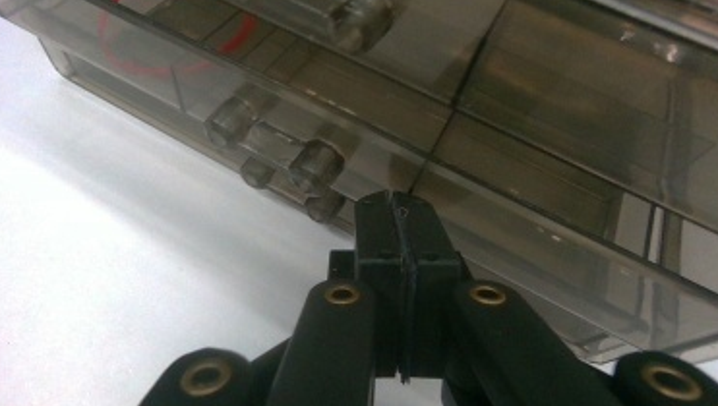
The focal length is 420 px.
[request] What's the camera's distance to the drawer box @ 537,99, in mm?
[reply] I'd estimate 86mm.
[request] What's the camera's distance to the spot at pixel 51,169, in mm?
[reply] I'd estimate 149mm.
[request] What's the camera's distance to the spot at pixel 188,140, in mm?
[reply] I'd estimate 159mm.
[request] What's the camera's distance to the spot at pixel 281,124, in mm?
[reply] I'd estimate 105mm.
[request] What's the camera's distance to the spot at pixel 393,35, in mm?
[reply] I'd estimate 88mm.
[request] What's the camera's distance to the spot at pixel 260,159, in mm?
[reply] I'd estimate 119mm.
